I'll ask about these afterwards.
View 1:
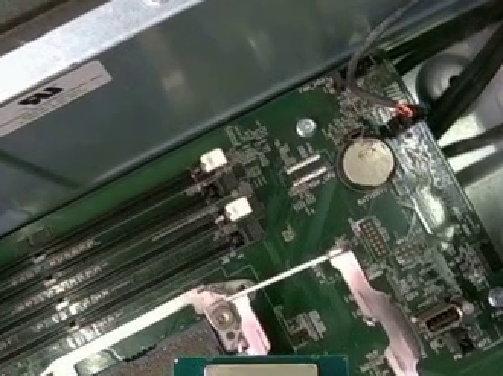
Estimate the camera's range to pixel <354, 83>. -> 0.238 m
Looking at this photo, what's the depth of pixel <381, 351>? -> 0.238 m
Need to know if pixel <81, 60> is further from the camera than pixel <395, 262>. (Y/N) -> N
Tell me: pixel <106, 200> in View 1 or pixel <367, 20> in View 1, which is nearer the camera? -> pixel <367, 20> in View 1
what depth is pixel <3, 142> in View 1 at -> 0.142 m
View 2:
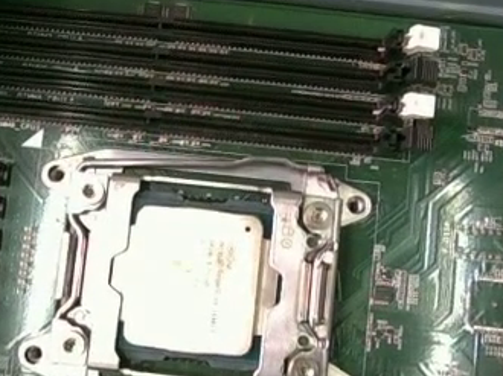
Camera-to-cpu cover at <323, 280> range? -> 0.181 m
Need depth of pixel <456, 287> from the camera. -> 0.189 m
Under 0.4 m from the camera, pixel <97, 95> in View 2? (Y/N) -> Y
